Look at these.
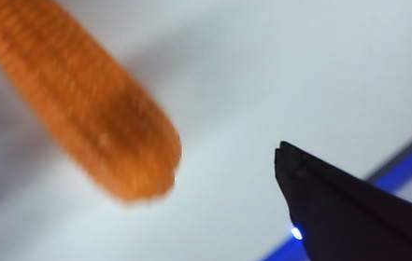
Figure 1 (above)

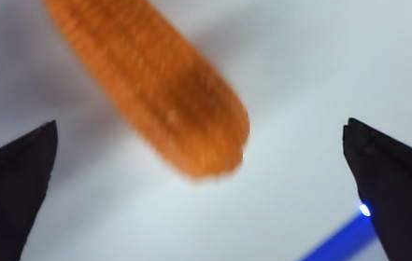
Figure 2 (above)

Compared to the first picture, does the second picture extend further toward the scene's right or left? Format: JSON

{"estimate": "left"}

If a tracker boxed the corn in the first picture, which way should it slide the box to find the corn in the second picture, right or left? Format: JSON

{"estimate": "right"}

